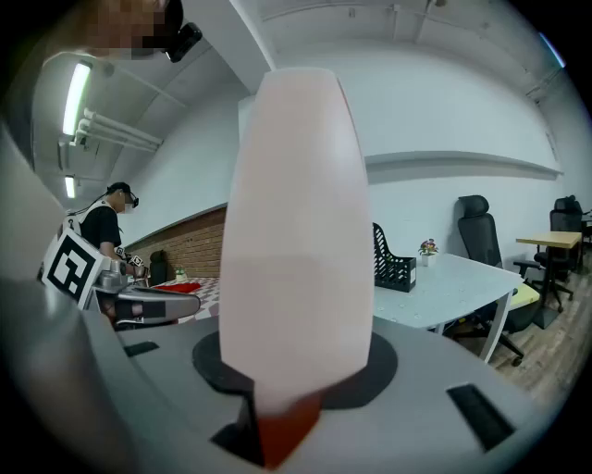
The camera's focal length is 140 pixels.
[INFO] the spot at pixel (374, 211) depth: 35.5 in
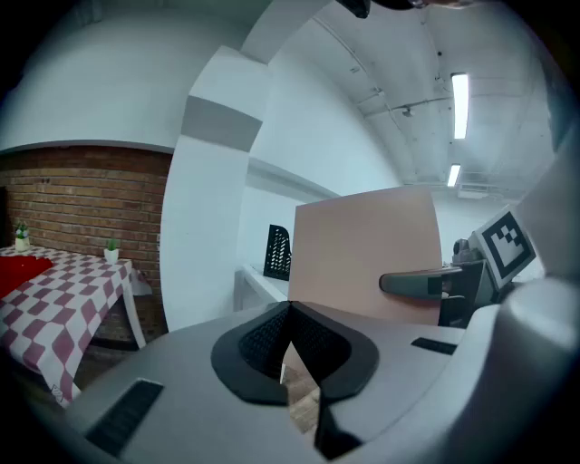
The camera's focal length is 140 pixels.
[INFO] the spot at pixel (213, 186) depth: 25.9 in
